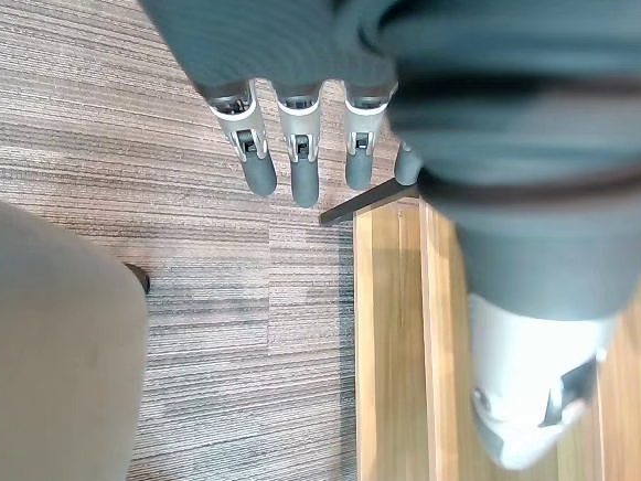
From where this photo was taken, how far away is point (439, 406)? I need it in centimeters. 37 centimeters
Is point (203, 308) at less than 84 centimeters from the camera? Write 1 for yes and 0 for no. 1
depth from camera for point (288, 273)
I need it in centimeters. 60 centimeters
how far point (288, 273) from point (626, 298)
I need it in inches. 22 inches
